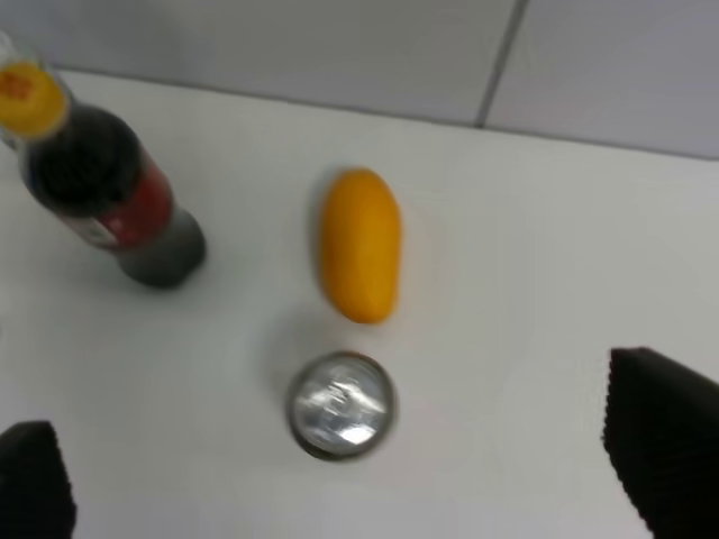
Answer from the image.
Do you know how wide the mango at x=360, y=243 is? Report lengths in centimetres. Roughly 6.2 centimetres.
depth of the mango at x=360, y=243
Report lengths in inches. Roughly 19.0 inches.
